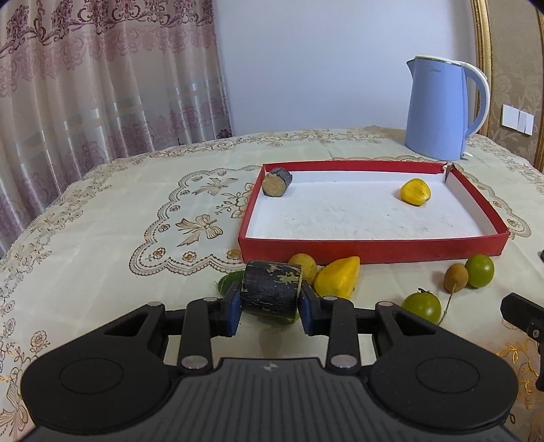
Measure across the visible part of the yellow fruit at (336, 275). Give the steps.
Actual size: about 3.5 cm
Endpoints: (317, 274), (357, 278)
Size in pixels = sqrt((357 - 317)^2 + (278 - 274)^2) = 40 px
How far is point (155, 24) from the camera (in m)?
0.743
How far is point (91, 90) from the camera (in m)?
0.627
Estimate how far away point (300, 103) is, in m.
1.145
